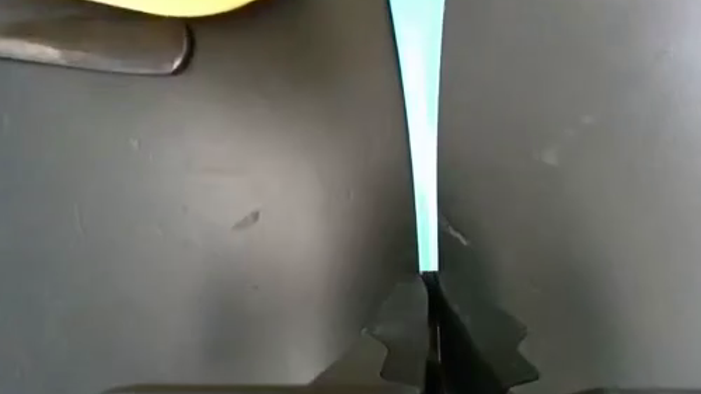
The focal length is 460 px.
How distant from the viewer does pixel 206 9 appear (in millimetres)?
118

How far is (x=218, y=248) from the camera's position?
124mm

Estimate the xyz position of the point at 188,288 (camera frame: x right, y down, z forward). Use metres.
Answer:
(-0.043, 0.025, 0.124)

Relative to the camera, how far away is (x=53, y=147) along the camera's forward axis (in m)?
0.13

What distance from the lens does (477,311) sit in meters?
0.08

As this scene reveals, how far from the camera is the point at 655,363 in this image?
11.3 centimetres

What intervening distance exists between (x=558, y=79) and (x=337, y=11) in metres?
0.06

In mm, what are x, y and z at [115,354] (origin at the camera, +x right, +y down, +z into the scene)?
(-63, 43, 125)

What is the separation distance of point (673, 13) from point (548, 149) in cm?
5.0

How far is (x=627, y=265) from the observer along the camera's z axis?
4.50 inches

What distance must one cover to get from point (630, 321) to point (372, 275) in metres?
0.07

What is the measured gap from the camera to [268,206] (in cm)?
12.3

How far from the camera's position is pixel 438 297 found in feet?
0.29

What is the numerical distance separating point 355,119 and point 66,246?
8.5 centimetres

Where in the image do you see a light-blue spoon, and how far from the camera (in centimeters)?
(418, 125), 12.0 centimeters
